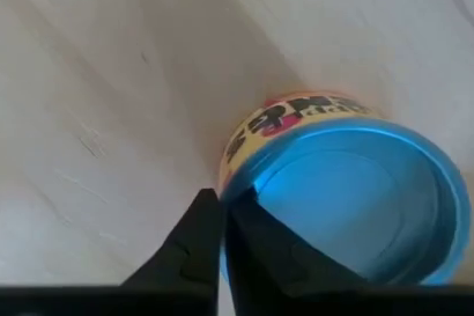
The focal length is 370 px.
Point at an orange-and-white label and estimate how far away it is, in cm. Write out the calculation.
Location: (301, 108)
Opposite edges: (221, 158), (347, 96)
Span in pixels = sqrt((347 - 221)^2 + (158 - 96)^2) = 140 px
Real span: about 4.2 cm
Depth = focal length * real span / span in pixels = 370 * 4.2 / 140 = 11.1 cm
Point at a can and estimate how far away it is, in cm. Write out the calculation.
Location: (349, 176)
Opposite edges: (240, 124), (465, 245)
Span in pixels = sqrt((465 - 240)^2 + (245 - 124)^2) = 255 px
Real span: about 7.5 cm
Depth = focal length * real span / span in pixels = 370 * 7.5 / 255 = 10.9 cm
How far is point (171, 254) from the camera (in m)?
0.07
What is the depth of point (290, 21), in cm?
10.9
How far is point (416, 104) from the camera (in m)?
0.11
